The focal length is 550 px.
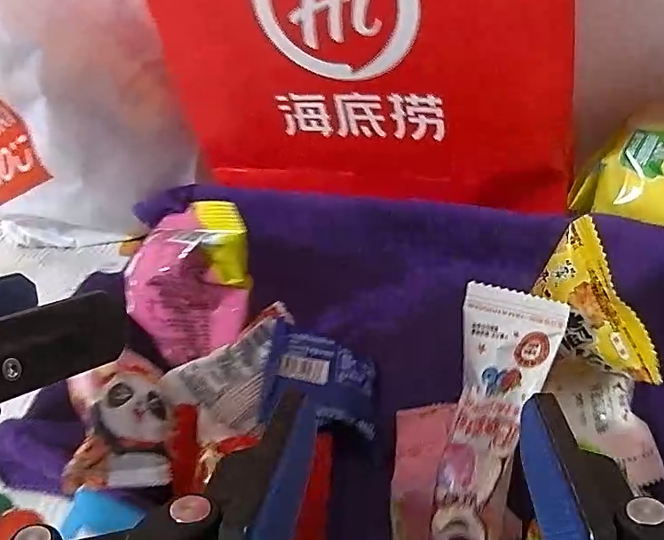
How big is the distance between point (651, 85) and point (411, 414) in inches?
10.50

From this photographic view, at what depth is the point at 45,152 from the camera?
0.328 meters

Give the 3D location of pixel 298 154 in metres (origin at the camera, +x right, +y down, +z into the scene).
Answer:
(-0.021, -0.068, 0.321)

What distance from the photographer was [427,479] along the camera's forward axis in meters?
0.206

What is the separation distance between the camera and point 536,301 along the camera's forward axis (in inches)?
7.02

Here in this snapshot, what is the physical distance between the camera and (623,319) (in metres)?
0.188

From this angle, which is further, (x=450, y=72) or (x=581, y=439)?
(x=450, y=72)

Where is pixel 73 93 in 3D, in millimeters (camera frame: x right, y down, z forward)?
(-166, -108, 305)

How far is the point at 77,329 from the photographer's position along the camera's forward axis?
12.6 cm

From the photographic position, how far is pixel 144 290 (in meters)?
0.266

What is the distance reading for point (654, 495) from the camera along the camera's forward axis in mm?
185

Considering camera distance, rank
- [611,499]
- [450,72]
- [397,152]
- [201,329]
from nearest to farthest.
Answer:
[611,499], [450,72], [201,329], [397,152]

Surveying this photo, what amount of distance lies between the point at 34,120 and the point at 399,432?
0.961 ft

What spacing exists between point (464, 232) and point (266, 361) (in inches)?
5.12

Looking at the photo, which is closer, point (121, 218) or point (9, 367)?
point (9, 367)

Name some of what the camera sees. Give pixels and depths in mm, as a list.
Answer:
- tall pink-and-white packet [491,399]: 179 mm

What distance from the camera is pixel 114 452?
8.62 inches
